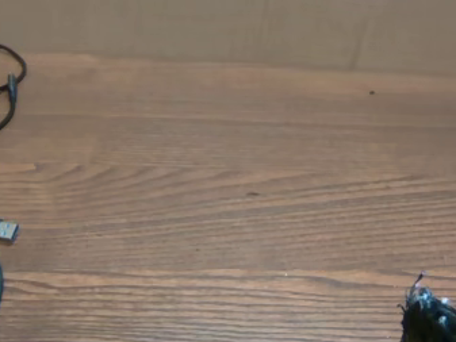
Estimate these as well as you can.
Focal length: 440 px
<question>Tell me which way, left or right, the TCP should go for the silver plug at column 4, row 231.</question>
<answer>left</answer>
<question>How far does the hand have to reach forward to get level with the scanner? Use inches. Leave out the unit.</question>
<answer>No scanner in view.</answer>
